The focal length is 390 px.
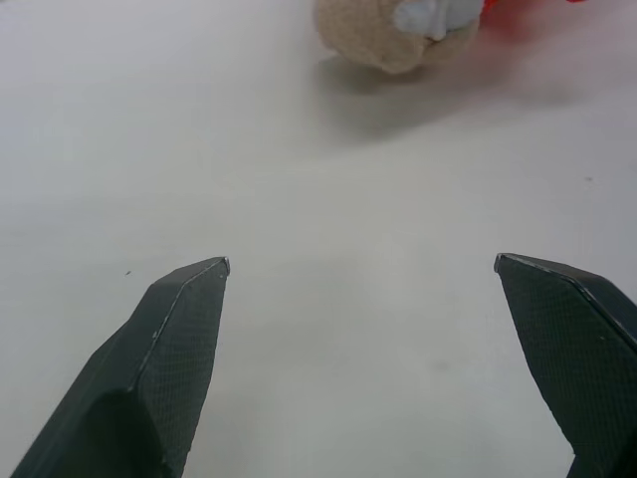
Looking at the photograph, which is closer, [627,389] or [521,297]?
[627,389]

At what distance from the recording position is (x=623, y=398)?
60 millimetres

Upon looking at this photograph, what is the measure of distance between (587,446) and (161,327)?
0.076m

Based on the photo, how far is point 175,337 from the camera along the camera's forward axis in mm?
67

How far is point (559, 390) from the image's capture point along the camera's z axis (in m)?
0.076

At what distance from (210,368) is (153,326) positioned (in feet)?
0.087

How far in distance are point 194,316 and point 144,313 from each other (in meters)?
0.011

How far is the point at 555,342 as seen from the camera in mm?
78

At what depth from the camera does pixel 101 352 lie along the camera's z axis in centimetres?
6.2

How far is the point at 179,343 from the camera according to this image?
69 mm

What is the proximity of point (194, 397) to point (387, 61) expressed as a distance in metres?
0.176

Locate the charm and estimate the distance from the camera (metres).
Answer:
(398, 34), 0.179 metres

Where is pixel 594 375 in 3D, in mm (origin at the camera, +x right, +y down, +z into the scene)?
(47, 23, 66)

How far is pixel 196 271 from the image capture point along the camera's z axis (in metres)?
0.085

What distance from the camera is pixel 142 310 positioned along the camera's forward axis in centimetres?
6.8

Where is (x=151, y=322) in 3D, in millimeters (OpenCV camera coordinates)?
(-28, 14, 65)
